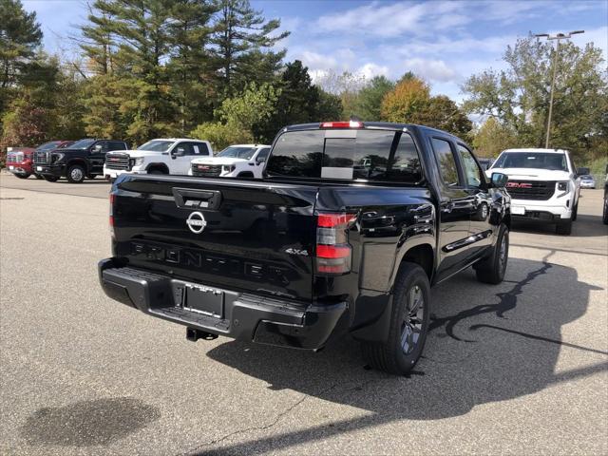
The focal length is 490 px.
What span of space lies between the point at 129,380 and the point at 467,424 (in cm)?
224

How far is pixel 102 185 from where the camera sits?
20.8m

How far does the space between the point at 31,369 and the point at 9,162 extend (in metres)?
23.4

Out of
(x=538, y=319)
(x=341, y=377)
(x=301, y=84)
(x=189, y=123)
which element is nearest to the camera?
(x=341, y=377)

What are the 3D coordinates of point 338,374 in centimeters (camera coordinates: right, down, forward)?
(26, 108, 362)

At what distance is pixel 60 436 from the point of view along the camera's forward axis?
2.72 m

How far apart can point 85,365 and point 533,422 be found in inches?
121

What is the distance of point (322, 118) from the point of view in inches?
2094

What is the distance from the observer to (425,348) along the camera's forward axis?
4164 millimetres

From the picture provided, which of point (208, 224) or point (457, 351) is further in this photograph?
point (457, 351)

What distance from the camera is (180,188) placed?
322 centimetres

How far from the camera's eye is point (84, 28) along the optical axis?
135 ft

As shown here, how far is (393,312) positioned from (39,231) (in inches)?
313

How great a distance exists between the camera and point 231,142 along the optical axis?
3456cm

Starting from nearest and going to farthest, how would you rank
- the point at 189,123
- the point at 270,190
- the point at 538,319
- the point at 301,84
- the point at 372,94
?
1. the point at 270,190
2. the point at 538,319
3. the point at 189,123
4. the point at 301,84
5. the point at 372,94

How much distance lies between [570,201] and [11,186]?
19.2 meters

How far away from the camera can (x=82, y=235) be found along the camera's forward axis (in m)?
8.83

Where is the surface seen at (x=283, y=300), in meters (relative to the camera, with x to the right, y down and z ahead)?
(-0.12, 0.43, 2.89)

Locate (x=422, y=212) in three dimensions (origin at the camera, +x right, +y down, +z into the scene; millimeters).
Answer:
(884, -117, 3676)

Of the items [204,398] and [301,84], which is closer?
[204,398]

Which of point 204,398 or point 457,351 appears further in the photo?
point 457,351

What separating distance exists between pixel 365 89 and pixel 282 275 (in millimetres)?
75159

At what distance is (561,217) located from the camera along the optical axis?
10.6m
